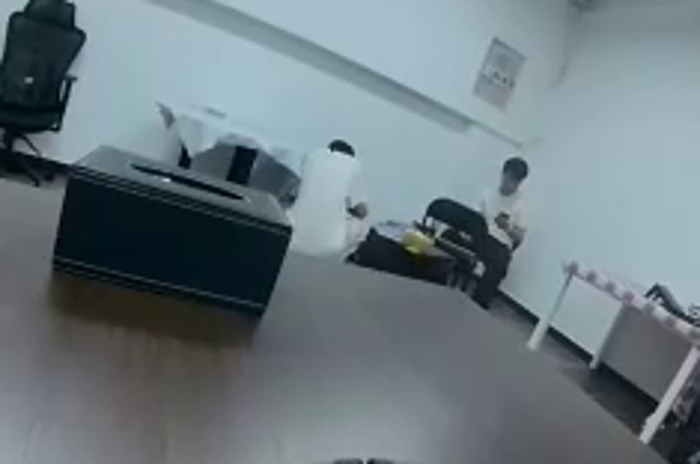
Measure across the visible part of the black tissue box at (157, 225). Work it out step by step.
Actual size ≈ 21.9 cm
Edges: (64, 204), (285, 254)
Apparent size = √((285 − 64)² + (254 − 204)²) = 227 px
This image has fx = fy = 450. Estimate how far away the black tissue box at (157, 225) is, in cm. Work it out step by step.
Distance from the camera = focal length × actual size / apparent size = 450 × 21.9 / 227 = 43.4 cm
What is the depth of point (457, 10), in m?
3.891
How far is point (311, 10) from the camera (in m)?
3.421
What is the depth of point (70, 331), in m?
0.321
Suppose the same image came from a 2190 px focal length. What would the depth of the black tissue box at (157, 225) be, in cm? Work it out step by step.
Distance from the camera = focal length × actual size / apparent size = 2190 × 21.9 / 227 = 211.3 cm
